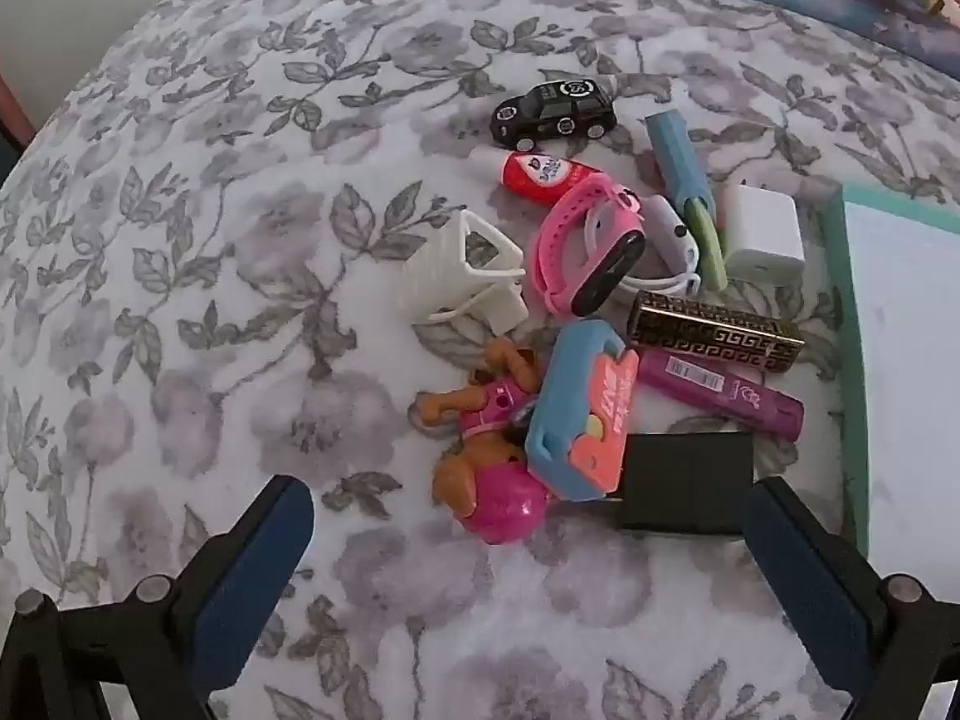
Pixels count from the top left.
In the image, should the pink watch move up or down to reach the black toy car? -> up
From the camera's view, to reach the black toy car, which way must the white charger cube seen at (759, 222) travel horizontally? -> left
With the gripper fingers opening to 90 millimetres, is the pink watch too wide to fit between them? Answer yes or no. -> no
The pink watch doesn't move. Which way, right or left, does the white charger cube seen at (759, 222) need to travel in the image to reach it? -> left
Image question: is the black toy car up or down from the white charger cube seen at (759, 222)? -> up
